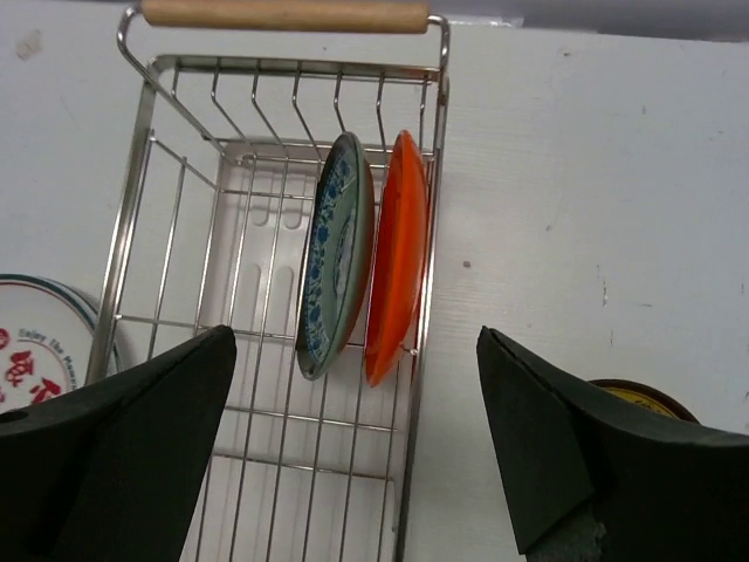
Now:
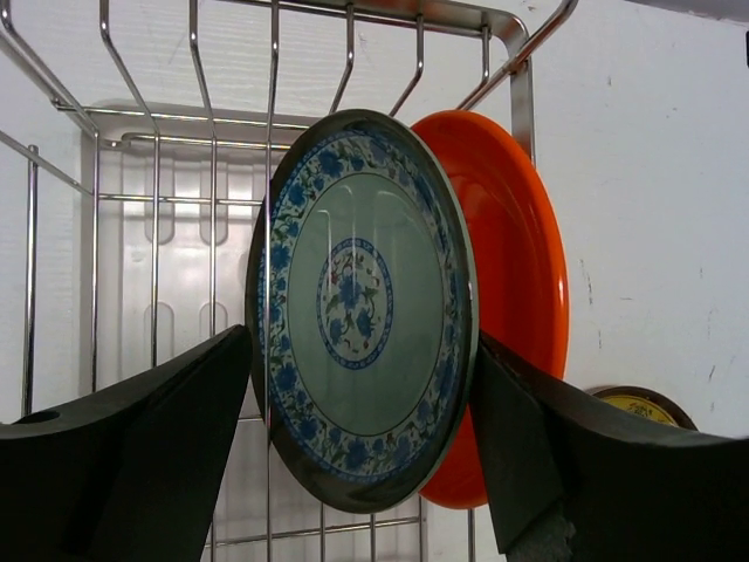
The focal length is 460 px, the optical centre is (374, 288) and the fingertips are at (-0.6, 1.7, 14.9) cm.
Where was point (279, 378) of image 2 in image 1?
[311, 315]
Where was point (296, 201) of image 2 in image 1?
[332, 196]
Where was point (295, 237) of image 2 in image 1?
[331, 220]
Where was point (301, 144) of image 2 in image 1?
[330, 157]
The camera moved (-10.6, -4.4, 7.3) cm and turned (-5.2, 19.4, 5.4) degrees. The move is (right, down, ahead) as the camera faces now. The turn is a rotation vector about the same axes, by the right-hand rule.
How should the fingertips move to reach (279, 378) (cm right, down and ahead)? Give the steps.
Same point in image 1: (311, 315)
Lens distortion: small
With the camera's turn undone = (311, 315) rotated by (5.2, -19.4, -5.4) degrees = (139, 288)
Disparity in x = 139 − 279 = -140 px
Pixels from centre = 139 − 374 = -235 px
Depth = (focal length × move right − pixels from centre × move ahead) ÷ disparity = (460 × (-10.6) − (-235) × 7.3) ÷ (-140) = (-4876 − (-1715.5)) ÷ (-140) = -3160.5 ÷ (-140) = 22.6 cm
Right of the camera = (x − centre x) × depth ÷ focal length = (279 − 374) × 22.6 ÷ 460 = -4.7 cm
Down from the camera = (y − centre y) × depth ÷ focal length = (378 − 288) × 22.6 ÷ 460 = 4.4 cm
Offset = (right, down, depth) − fingertips = (-4.7, 4.4, 22.6) − (-0.6, 1.7, 14.9) = (-4.1, 2.7, 7.7) cm
Between the fingers? no
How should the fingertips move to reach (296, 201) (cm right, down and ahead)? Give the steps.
Same point in image 1: (332, 196)
Lens distortion: small
With the camera's turn undone = (332, 196) rotated by (5.2, -19.4, -5.4) degrees = (148, 153)
Disparity in x = 148 − 296 = -148 px
Pixels from centre = 148 − 374 = -226 px
Depth = (focal length × move right − pixels from centre × move ahead) ÷ disparity = (460 × (-10.6) − (-226) × 7.3) ÷ (-148) = (-4876 − (-1649.8)) ÷ (-148) = -3226.2 ÷ (-148) = 21.8 cm
Right of the camera = (x − centre x) × depth ÷ focal length = (296 − 374) × 21.8 ÷ 460 = -3.7 cm
Down from the camera = (y − centre y) × depth ÷ focal length = (201 − 288) × 21.8 ÷ 460 = -4.1 cm
Offset = (right, down, depth) − fingertips = (-3.7, -4.1, 21.8) − (-0.6, 1.7, 14.9) = (-3.1, -5.8, 6.9) cm
Between the fingers? no
